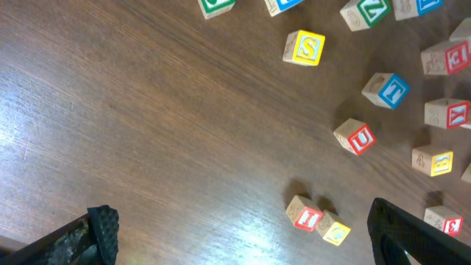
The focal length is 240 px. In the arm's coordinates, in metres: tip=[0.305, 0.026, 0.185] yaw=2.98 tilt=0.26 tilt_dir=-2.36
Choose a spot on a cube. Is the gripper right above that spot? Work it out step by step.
Cube: pixel (386, 88)
Where the gripper would land: (210, 121)
Error right in the image ≈ 0.200 m
Error up in the image ≈ 0.040 m
Image right, in the arm's axes = (cos(yaw), sin(yaw)) = (cos(2.98), sin(2.98)) = (-0.987, 0.161)
Image up, in the arm's axes = (-sin(yaw), cos(yaw)) = (-0.161, -0.987)
Move = error right * image right + error up * image up = 0.200 * (-0.987, 0.161) + 0.040 * (-0.161, -0.987) = (-0.204, -0.007) m
New position = tip + move = (0.305, 0.026) + (-0.204, -0.007) = (0.101, 0.019) m
Distance to move = sqrt((-0.204)^2 + (-0.007)^2) = 0.204 m
Lined up (within 0.02 m)? 0.204 >= 0.02, so no
